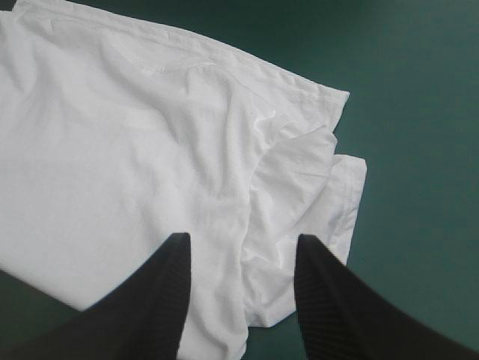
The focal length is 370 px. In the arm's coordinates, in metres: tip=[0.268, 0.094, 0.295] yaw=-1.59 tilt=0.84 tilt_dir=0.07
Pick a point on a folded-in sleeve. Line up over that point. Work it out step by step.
Folded-in sleeve: at (307, 180)
Where the gripper would land: (260, 317)
Offset right in the picture ≈ 0.045 m
Offset up in the picture ≈ 0.113 m
Picture right, in the arm's axes = (cos(yaw), sin(yaw)) = (cos(-1.59), sin(-1.59)) = (-0.019, -1.000)
Picture up, in the arm's axes = (-sin(yaw), cos(yaw)) = (1.000, -0.019)
Move = offset right * picture right + offset up * picture up = 0.045 * (-0.019, -1.000) + 0.113 * (1.000, -0.019) = (0.112, -0.047) m
Goal = tip + move = (0.268, 0.094) + (0.112, -0.047) = (0.380, 0.047) m
Distance to move = sqrt(0.112^2 + (-0.047)^2) = 0.121 m
Lined up before moving (within 0.02 m)? 0.121 >= 0.02, so no
